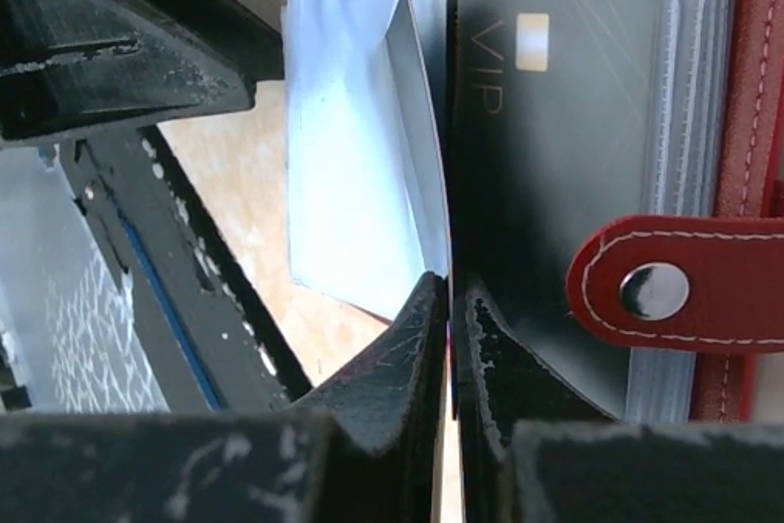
A card covers exactly one half of the image, right or left. Which half must it be if the part of the card holder located at (744, 96) is hidden? Right
Of the two upright gridlines in a rule-of-thirds overlay, which one, left or right, is more distant from the glossy dark card located at (560, 127)? Left
